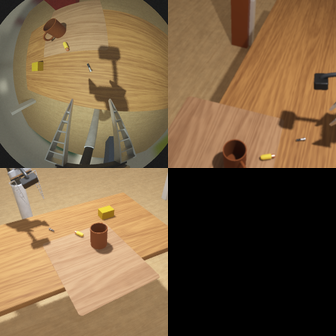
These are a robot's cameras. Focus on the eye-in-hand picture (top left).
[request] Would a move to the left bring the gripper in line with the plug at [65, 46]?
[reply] yes
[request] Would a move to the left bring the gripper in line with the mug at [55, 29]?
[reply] yes
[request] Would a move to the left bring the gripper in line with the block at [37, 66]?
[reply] yes
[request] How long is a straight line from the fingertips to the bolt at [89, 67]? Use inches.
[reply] The bolt at [89, 67] lies roughly 5.6 inches from the fingertips.
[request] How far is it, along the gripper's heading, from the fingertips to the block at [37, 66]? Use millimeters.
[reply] In the gripper's forward direction, the gap from the tips to the block at [37, 66] measures 177 millimeters.
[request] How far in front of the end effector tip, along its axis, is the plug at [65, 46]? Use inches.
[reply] The remaining forward travel before the fingers are even with the plug at [65, 46] is 7.9 inches.
